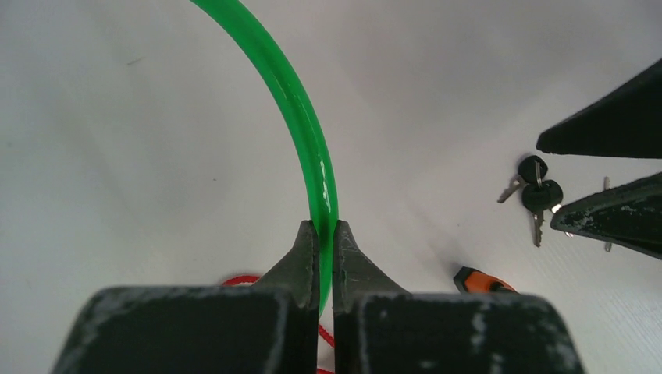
How far off is the surface at (170, 146) from whoever took this picture? [cm] Tell me briefly. It's 26.1 centimeters away.
How far does the camera sit from the surface at (489, 77)? [cm] Tell me briefly. About 29.9 centimeters.
For the log: distance between the surface at (485, 320) and the surface at (489, 77)? [cm] Tell me briefly. Roughly 31.5 centimeters.
please estimate depth for the surface at (435, 209)
[cm] Tell me briefly. Looks like 27.9 centimeters.
How far is the surface at (55, 16) from me, looking through this camera? [cm] Tell me briefly. 26.2 centimeters.
How far back from the lens is the surface at (279, 164)? [cm] Tell me briefly. Close to 26.9 centimeters.
What is the Euclidean distance between the surface at (435, 209) and the surface at (55, 16)? [cm] Tell me briefly. 34.1 centimeters
